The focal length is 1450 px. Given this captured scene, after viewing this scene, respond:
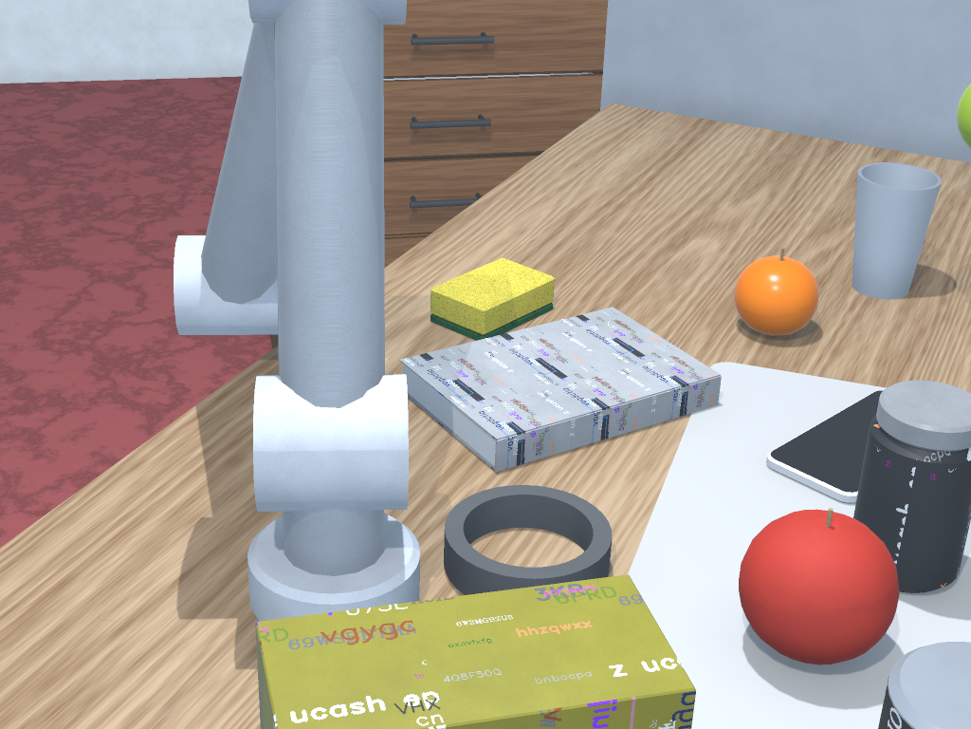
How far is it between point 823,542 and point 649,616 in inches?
5.55

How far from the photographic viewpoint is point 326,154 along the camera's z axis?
2.395 ft

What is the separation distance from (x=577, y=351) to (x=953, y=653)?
47.3 cm

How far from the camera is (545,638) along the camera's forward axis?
0.64m

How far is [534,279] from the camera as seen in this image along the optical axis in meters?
1.16

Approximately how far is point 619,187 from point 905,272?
0.33 m

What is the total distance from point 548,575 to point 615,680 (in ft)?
0.64

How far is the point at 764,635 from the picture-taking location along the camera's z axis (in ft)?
2.51

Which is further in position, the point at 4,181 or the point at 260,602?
the point at 4,181

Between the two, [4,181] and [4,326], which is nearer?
[4,326]

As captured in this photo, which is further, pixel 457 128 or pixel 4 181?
pixel 4 181

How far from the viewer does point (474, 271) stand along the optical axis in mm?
1166

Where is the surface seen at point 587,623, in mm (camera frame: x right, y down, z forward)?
(45, 115, 649)

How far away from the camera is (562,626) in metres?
0.65

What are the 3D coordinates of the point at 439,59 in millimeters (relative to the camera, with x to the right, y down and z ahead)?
(-71, -473, 2256)

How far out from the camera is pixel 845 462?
0.96m

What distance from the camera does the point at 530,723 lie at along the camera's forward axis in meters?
0.60
